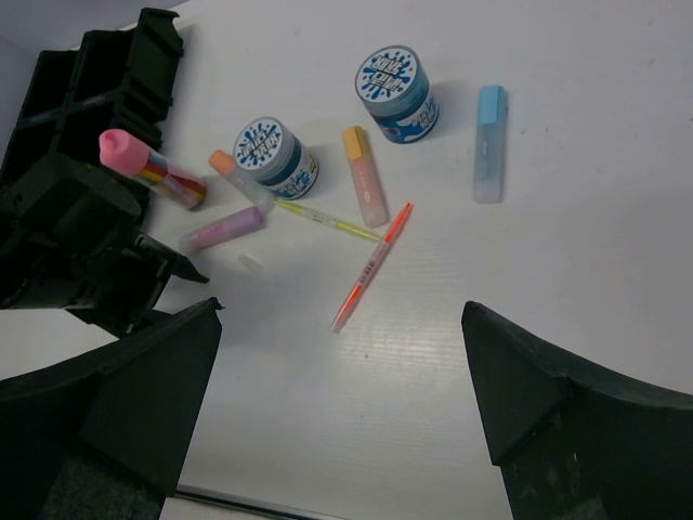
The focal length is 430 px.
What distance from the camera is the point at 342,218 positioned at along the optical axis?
1.452ft

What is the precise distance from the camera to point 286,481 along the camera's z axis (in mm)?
387

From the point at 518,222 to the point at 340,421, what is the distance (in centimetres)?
23.7

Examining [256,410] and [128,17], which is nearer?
[256,410]

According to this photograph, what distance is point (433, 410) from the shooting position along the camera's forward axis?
352 millimetres

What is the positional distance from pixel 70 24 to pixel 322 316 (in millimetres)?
756

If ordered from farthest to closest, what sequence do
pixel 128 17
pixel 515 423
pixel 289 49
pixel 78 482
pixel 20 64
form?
pixel 20 64 → pixel 128 17 → pixel 289 49 → pixel 515 423 → pixel 78 482

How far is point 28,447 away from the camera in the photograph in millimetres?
64

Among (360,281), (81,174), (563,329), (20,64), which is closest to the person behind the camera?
(81,174)

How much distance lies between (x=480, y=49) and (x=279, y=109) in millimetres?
243

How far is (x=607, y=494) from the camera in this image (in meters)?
0.067

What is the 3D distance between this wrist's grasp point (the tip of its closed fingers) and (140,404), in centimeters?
7.0

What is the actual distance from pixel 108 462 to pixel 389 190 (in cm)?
37.1

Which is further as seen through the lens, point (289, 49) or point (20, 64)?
point (20, 64)

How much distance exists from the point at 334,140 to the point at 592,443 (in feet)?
1.460

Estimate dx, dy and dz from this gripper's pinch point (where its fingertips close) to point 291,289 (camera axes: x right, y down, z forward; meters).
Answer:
(-0.061, 0.015, 0.294)

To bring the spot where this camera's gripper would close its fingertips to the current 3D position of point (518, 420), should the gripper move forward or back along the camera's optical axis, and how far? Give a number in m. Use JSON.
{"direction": "back", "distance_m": 0.051}

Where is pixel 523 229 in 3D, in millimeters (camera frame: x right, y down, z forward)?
(144, -24, 364)

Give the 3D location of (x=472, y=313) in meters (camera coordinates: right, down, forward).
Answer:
(0.038, 0.018, 0.139)

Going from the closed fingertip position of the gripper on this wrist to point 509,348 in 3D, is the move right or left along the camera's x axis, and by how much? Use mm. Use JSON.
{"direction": "right", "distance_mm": 43}

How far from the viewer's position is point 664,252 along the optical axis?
0.316 m

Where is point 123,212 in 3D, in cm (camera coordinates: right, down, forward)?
(-17.2, -3.3, 31.3)

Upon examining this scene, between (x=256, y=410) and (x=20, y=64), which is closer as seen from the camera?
(x=256, y=410)

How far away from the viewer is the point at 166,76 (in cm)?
61.8

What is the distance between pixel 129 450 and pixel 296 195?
392 mm

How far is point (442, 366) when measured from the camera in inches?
14.14

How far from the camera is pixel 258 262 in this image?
472 millimetres
